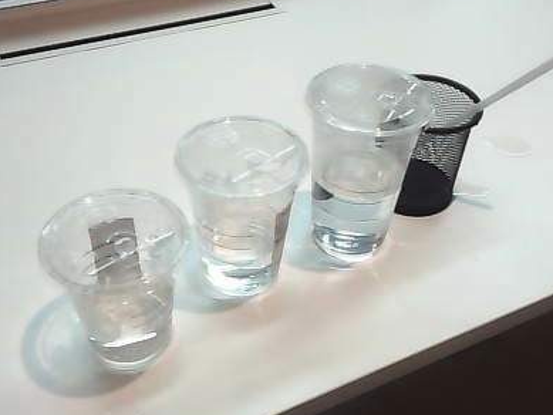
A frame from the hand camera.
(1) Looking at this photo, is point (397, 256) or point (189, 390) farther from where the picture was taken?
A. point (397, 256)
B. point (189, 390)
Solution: A
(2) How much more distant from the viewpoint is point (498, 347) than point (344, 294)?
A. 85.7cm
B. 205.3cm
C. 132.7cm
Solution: A
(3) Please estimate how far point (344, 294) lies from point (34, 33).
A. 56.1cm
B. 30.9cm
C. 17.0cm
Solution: A
